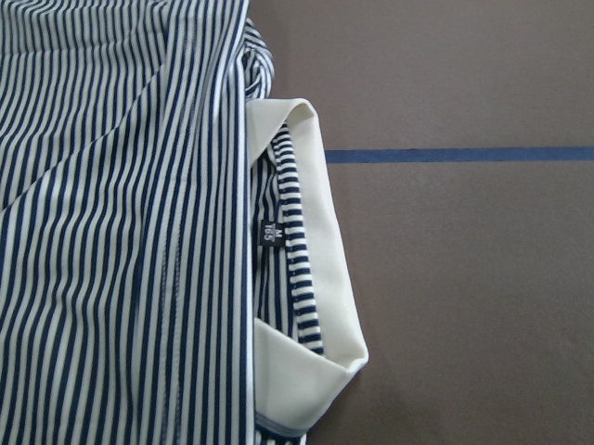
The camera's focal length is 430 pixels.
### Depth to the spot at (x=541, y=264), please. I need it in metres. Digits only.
0.232

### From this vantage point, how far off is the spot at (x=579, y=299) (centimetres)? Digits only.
22.2

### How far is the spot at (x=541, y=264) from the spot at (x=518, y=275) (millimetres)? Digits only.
16

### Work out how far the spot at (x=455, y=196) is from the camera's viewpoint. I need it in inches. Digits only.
10.0

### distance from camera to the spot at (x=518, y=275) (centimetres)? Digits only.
22.9

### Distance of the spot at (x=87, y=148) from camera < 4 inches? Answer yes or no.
No.

